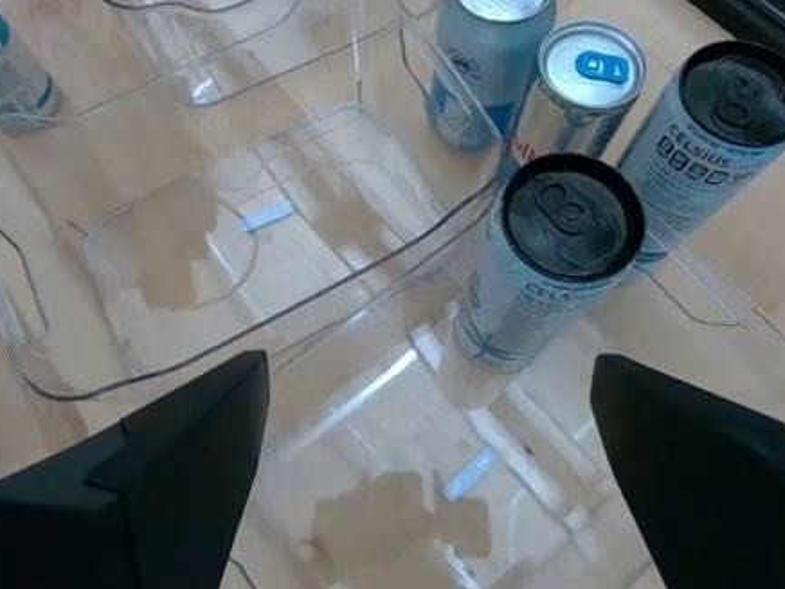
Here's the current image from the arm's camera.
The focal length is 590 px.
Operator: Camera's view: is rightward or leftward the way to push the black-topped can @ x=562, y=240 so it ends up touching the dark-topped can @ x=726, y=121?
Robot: Rightward
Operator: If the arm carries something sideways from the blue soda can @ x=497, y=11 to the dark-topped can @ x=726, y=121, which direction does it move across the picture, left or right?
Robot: Right
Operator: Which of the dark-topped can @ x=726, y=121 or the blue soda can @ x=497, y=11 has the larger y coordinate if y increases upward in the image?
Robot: The blue soda can
